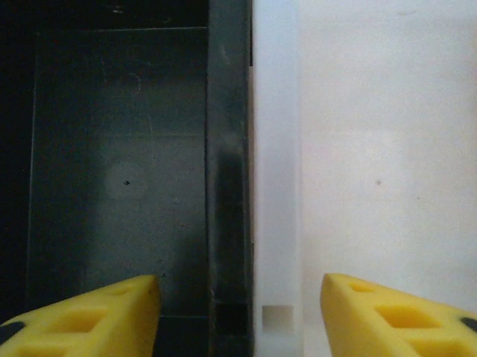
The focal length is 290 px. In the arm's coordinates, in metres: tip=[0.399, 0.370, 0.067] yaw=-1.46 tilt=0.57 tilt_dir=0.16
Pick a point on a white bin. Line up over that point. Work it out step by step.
White bin: at (372, 149)
Where the gripper would land: (239, 289)
Offset right in the image ~ 0.062 m
Offset up in the image ~ 0.053 m
Image right, in the arm's axes = (cos(yaw), sin(yaw)) = (cos(-1.46), sin(-1.46)) = (0.111, -0.994)
Image up, in the arm's axes = (-sin(yaw), cos(yaw)) = (0.994, 0.111)
Move = offset right * image right + offset up * image up = 0.062 * (0.111, -0.994) + 0.053 * (0.994, 0.111) = (0.060, -0.056) m
Goal = tip + move = (0.399, 0.370) + (0.060, -0.056) = (0.459, 0.314) m
Length of the move = sqrt(0.060**2 + (-0.056)**2) = 0.082 m
Lined up before the move (within 0.02 m)? 0.082 >= 0.02, so no
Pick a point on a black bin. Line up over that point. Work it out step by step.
Black bin: at (112, 163)
Where the gripper would land: (239, 289)
Offset right in the image ~ -0.063 m
Offset up in the image ~ 0.049 m
Image right, in the arm's axes = (cos(yaw), sin(yaw)) = (cos(-1.46), sin(-1.46)) = (0.111, -0.994)
Image up, in the arm's axes = (-sin(yaw), cos(yaw)) = (0.994, 0.111)
Move = offset right * image right + offset up * image up = -0.063 * (0.111, -0.994) + 0.049 * (0.994, 0.111) = (0.042, 0.068) m
Goal = tip + move = (0.399, 0.370) + (0.042, 0.068) = (0.441, 0.438) m
Length of the move = sqrt(0.042**2 + 0.068**2) = 0.080 m
Lined up before the move (within 0.02 m)? 0.080 >= 0.02, so no
